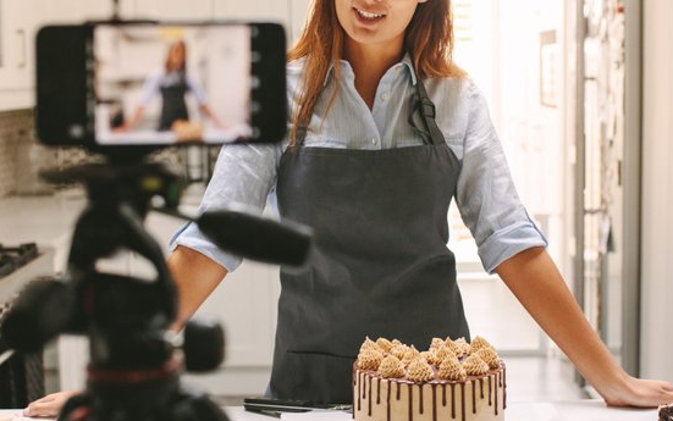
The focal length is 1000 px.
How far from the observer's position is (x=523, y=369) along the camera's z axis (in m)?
4.86

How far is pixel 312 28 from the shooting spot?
1677mm

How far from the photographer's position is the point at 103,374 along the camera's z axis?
1.84 ft

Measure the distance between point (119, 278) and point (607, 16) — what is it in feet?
10.3

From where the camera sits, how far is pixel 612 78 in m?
3.41

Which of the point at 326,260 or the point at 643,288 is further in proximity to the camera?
the point at 643,288

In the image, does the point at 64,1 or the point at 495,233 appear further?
the point at 64,1

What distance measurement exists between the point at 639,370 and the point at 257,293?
153cm

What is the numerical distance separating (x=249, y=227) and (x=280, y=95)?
0.27 ft

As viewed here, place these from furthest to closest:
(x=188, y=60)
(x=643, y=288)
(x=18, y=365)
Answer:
(x=643, y=288) > (x=18, y=365) > (x=188, y=60)

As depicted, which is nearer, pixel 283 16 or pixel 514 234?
pixel 514 234

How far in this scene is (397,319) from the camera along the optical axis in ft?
5.19

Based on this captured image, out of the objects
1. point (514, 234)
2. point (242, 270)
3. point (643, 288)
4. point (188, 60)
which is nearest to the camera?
point (188, 60)

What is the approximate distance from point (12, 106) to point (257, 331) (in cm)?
131

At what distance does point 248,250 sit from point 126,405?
11 cm

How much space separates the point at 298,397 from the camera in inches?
61.6

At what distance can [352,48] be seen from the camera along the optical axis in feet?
5.54

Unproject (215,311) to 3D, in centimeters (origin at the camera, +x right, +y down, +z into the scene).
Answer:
(-49, 41, 405)

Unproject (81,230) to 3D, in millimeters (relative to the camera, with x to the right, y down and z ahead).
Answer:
(-144, 11, 565)

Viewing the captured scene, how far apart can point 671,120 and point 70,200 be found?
2.44 metres

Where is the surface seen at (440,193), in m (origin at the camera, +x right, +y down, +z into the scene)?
(0.17, -0.03, 1.62)

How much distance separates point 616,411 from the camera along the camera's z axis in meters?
1.39

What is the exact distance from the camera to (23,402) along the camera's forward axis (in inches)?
109
